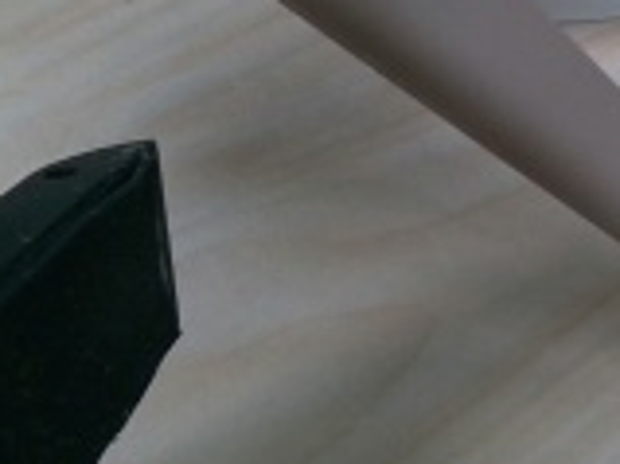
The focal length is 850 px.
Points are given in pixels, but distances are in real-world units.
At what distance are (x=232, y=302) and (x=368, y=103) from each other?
4.3 cm

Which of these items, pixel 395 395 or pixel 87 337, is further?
pixel 395 395

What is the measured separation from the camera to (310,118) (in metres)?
0.15

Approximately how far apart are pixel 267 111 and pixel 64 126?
34mm

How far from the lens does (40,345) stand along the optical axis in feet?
0.24

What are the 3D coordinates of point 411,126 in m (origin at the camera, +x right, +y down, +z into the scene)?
(0.019, -0.019, 0.155)

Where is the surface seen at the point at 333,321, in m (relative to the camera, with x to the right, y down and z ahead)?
(0.005, 0.015, 0.145)

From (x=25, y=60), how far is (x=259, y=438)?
0.08m

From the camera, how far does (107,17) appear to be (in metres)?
0.16

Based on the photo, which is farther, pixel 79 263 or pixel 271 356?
pixel 271 356

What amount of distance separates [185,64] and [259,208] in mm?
31

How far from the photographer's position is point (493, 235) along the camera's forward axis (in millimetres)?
149

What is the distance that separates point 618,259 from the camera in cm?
14.8

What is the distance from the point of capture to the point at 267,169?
153 millimetres

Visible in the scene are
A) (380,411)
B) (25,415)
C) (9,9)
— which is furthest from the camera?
(9,9)

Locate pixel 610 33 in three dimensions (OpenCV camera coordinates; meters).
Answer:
(0.060, -0.040, 0.162)

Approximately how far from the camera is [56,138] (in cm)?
15.4

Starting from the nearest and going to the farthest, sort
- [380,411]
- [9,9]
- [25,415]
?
[25,415] < [380,411] < [9,9]

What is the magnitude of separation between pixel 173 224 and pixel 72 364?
73 millimetres

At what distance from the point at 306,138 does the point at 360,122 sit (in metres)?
0.01

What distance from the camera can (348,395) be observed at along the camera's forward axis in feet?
0.46

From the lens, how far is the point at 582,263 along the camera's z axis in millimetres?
148

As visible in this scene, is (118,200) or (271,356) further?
(271,356)
